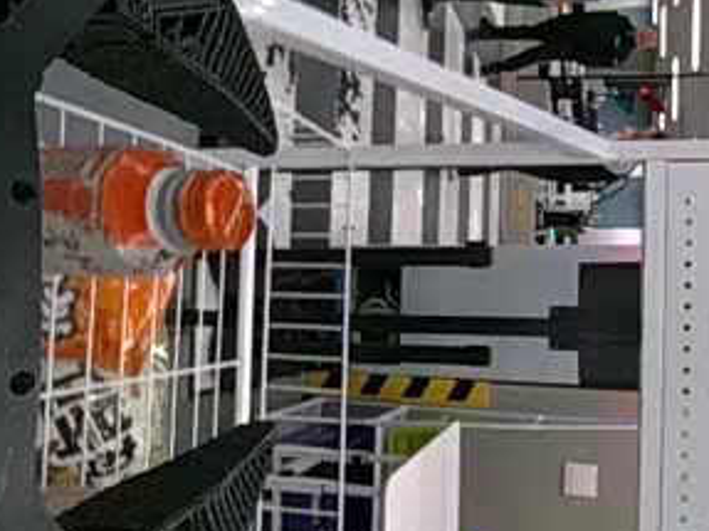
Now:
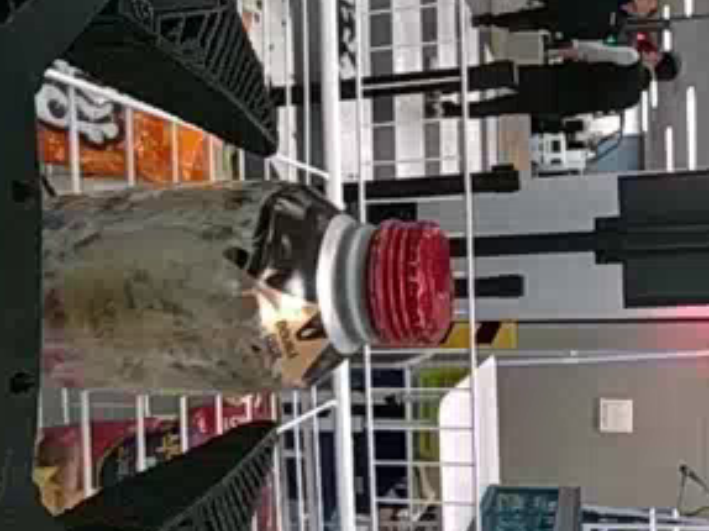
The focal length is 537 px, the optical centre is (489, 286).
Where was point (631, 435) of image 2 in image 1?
[594, 500]
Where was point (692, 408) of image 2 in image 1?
hidden
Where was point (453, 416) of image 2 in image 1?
[402, 490]
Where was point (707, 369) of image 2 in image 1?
hidden
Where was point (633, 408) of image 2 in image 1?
[598, 474]
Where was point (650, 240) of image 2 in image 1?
[601, 331]
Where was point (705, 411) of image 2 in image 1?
hidden
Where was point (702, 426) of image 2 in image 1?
hidden
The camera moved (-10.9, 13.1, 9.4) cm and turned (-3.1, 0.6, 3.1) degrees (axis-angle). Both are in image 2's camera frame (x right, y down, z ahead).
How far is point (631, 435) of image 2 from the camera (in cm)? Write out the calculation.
Same point in image 1: (594, 500)
Lens distortion: small
Corrected for the turn = (594, 500) rotated by (3.1, -0.6, -3.1) degrees = (597, 461)
Parallax in x = 597 − 631 = -34 px
Pixels from centre = 597 − 489 = 108 px
Depth = (focal length × move right − pixels from centre × move ahead) ÷ parallax = (537 × (-10.9) − 108 × 9.4) ÷ (-34) = (-5853.3 − 1015.2) ÷ (-34) = -6868.5 ÷ (-34) = 202.0 cm
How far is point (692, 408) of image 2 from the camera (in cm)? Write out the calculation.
Same point in image 1: hidden, so can't triangulate
Estimated depth ≈ 195.6 cm
